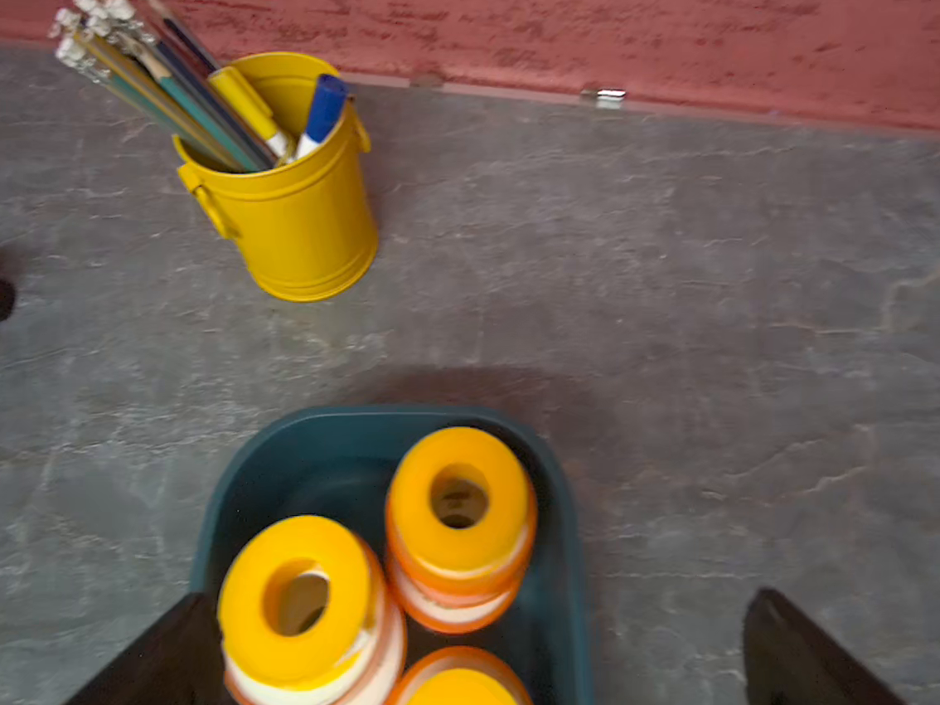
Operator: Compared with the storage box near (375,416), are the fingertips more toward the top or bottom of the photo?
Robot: bottom
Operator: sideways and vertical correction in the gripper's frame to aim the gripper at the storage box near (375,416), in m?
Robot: left 0.049 / down 0.078
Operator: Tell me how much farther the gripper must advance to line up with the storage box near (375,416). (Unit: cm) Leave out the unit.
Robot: 16.0
